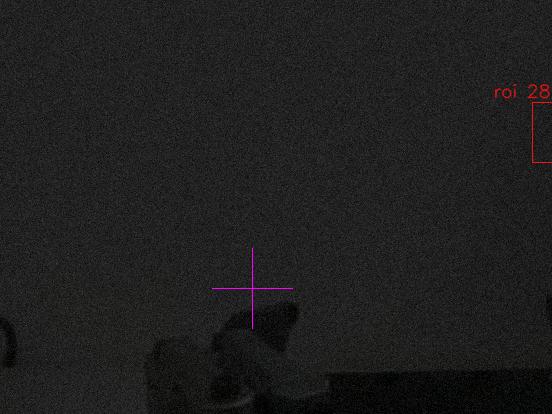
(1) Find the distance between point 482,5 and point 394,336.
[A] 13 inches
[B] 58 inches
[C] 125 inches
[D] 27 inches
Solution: [A]
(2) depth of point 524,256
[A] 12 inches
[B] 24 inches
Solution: [B]
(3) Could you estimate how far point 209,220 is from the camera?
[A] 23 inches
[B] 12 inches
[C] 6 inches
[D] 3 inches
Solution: [A]
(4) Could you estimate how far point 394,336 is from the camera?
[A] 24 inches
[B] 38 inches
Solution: [A]
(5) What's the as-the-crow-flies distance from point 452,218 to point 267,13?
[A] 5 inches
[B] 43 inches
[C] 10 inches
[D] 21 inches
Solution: [C]
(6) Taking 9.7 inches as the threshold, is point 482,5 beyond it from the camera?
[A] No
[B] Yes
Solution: [B]
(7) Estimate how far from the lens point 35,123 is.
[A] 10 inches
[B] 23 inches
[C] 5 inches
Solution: [B]
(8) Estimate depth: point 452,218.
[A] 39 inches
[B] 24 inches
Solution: [B]
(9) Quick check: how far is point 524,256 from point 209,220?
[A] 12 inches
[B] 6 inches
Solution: [A]
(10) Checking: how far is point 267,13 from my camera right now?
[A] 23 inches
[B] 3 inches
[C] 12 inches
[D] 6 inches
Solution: [A]
